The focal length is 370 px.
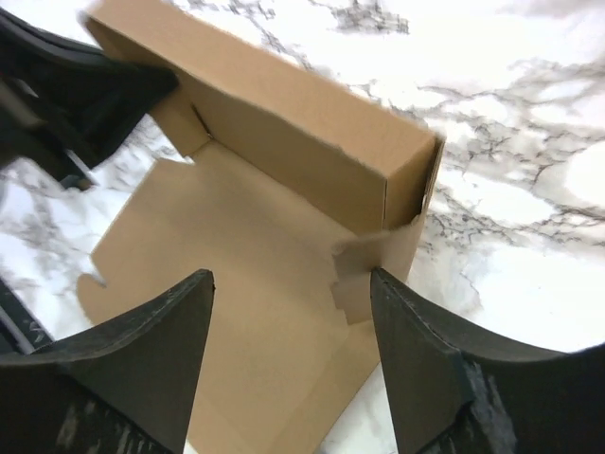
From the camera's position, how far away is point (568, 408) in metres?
0.041

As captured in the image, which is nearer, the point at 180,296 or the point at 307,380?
the point at 180,296

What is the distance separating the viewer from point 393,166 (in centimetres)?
12.4

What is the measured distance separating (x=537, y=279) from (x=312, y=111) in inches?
6.75

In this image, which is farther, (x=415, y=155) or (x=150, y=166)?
(x=150, y=166)

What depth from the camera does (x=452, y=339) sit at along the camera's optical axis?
76 mm

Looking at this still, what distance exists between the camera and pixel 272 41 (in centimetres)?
31.9

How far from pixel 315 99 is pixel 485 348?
4.19 inches

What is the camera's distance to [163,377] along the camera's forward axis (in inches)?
3.82

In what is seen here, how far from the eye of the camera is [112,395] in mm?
72

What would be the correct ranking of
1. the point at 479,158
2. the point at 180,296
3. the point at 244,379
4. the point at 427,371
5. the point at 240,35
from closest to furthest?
the point at 427,371
the point at 180,296
the point at 479,158
the point at 244,379
the point at 240,35

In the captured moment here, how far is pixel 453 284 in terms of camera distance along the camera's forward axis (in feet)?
0.760

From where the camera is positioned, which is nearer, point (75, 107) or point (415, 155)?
point (415, 155)

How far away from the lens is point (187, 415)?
116mm

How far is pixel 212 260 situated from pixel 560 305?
236 mm

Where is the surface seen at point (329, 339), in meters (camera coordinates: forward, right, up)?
(0.250, 0.018, -0.076)

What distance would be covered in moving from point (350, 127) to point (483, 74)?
173mm

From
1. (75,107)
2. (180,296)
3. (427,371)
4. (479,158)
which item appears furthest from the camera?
(479,158)

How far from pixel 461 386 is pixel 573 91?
248 mm

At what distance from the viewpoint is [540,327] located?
0.692ft

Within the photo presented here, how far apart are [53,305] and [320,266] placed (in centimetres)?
26.4

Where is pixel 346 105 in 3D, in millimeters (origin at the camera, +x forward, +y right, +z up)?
(137, 16, 45)

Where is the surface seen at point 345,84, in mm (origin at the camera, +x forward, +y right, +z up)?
(287, 33, 110)
